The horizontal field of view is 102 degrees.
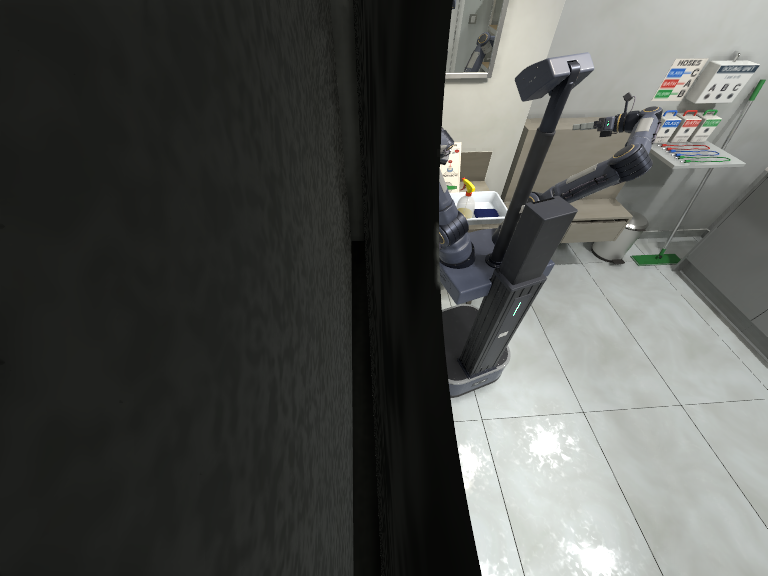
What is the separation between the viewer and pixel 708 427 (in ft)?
5.78

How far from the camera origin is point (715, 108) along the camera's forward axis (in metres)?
2.03

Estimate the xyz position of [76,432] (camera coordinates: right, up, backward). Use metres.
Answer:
(-0.120, -0.056, -0.122)

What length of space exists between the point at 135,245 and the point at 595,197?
2.77 meters

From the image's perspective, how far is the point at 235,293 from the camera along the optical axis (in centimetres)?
27.5

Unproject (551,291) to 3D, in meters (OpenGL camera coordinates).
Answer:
(1.298, -0.027, -2.421)

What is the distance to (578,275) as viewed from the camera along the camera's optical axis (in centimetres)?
253.8

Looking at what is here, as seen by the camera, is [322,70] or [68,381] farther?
[322,70]

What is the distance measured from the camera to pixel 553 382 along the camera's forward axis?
1930mm

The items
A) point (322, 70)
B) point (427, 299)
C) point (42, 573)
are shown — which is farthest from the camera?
point (322, 70)

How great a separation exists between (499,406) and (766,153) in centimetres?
276.6

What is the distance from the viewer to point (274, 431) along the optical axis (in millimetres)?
365

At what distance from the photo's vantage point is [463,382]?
5.448ft

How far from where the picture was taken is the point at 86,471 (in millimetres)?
125

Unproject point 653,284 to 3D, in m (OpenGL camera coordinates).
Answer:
(2.139, 0.028, -2.481)

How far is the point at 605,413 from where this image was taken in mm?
1808

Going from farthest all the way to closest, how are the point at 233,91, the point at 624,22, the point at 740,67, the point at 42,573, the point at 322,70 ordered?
the point at 740,67, the point at 624,22, the point at 322,70, the point at 233,91, the point at 42,573

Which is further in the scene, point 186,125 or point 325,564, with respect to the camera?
point 325,564

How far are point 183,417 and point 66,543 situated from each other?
7.7 centimetres

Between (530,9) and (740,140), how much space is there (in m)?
2.08

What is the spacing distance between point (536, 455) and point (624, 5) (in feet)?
7.80

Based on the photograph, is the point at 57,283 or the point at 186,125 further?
the point at 186,125

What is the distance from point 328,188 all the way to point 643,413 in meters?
2.13
